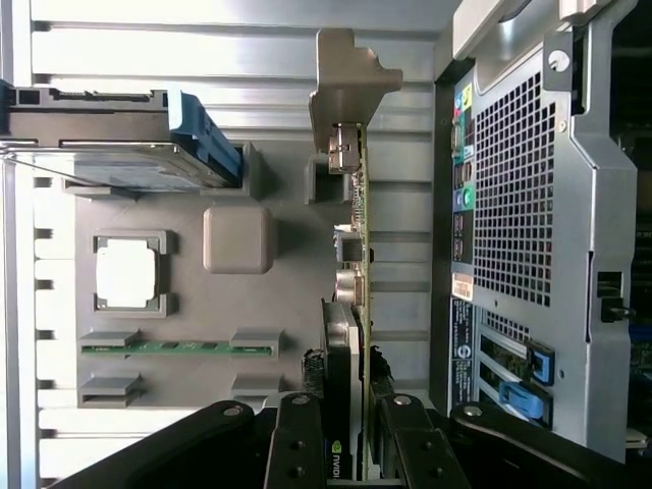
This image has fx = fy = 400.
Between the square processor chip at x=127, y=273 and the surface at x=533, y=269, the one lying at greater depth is the square processor chip at x=127, y=273.
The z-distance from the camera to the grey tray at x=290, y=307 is 31.3 cm.
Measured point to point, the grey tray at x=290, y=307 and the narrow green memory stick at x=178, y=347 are 8.8 cm apart.
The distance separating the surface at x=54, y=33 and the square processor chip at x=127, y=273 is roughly 19.8 cm.
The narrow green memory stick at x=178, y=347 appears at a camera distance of 29.6 cm.
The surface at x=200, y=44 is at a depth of 31.0 cm.
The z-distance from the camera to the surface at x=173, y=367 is 31.1 cm.
